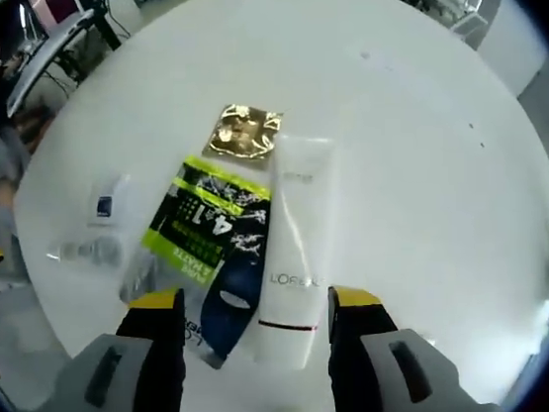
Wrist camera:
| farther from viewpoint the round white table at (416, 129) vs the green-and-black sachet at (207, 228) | the round white table |
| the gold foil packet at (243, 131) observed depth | 193 millimeters |
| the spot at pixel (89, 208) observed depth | 176 millimeters |
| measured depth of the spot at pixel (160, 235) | 166 millimeters |
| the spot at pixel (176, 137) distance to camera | 196 millimeters |
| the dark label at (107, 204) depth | 176 millimeters |
